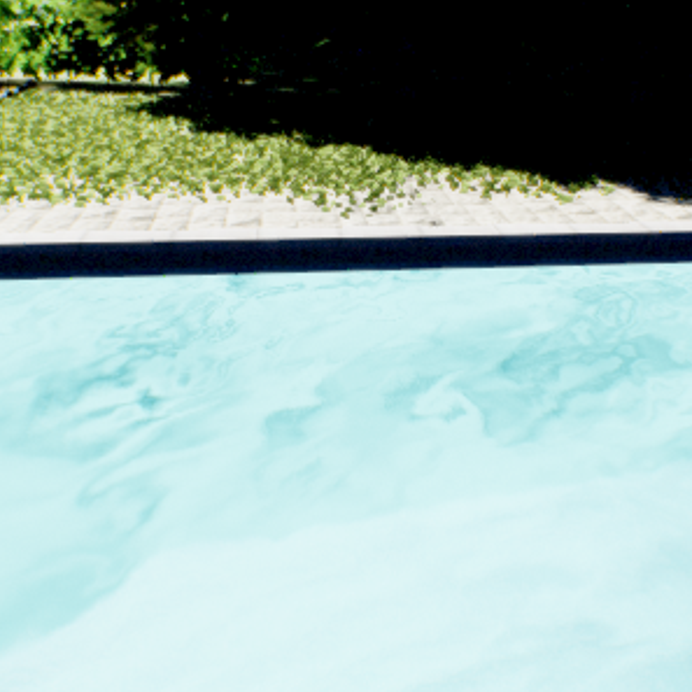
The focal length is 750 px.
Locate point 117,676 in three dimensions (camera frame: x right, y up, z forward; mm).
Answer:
(-1798, -2568, 6586)

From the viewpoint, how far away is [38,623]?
7.12m

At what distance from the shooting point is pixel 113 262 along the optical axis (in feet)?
24.4

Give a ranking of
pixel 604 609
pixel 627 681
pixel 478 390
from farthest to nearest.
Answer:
pixel 478 390, pixel 604 609, pixel 627 681

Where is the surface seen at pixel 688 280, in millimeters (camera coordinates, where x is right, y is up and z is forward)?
(3858, 761, 8129)

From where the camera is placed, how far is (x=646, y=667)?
6.27 metres

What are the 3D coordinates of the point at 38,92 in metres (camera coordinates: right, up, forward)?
(-6.30, 5.29, 15.13)

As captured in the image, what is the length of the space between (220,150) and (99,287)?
12.8 ft

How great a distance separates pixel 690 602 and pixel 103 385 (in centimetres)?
597

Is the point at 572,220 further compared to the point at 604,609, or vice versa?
the point at 572,220

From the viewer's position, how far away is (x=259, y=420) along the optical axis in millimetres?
8447

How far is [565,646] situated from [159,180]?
6.80 m

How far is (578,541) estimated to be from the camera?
7504 mm

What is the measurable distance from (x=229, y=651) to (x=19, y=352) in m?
3.54

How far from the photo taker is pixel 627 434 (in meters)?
8.95

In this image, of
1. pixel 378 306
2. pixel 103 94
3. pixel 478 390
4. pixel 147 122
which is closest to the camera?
pixel 378 306

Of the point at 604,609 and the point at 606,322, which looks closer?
the point at 604,609

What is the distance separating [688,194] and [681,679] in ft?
18.9

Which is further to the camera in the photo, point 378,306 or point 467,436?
point 467,436

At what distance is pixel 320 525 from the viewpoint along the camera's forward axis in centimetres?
795

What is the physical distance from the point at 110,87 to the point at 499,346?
1202cm

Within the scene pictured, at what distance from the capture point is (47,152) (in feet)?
34.4

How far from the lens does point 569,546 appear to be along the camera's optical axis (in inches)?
294
